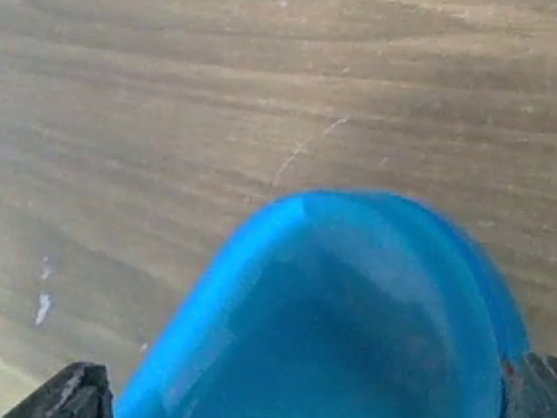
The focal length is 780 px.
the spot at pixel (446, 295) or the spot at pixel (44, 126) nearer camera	the spot at pixel (446, 295)
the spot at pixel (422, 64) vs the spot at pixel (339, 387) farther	the spot at pixel (422, 64)
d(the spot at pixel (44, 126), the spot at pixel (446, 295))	158 mm
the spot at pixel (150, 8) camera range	209 mm
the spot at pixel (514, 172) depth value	141 mm
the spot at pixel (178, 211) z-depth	195 mm
